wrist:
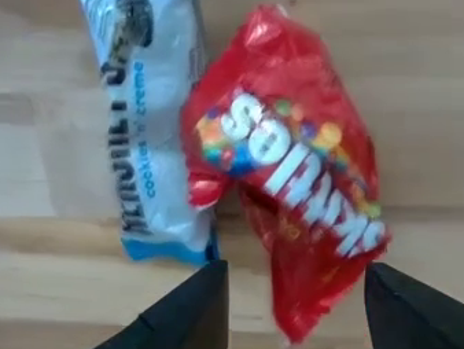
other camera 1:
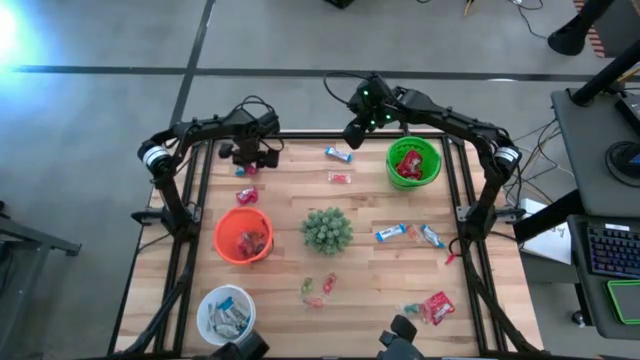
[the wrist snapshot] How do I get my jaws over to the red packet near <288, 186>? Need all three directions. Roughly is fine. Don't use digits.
Left: three millimetres, up: twenty-three millimetres and forward: three millimetres
